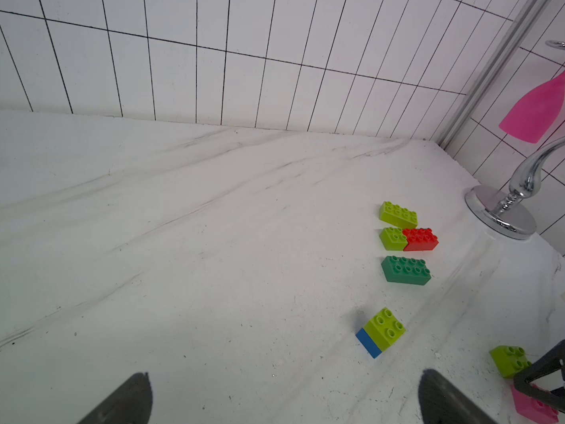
Q1. Along the gripper's forward direction, how far do the fingertips have left to the small lime brick seen at (509, 358)?
A1. 16.6 cm

Q2. What is the current distance between the fingertips and the lime-green square studded brick seen at (393, 214)?
A2. 42.9 cm

Q3. Left or right of the gripper: the small lime brick seen at (509, 358)?
A3. right

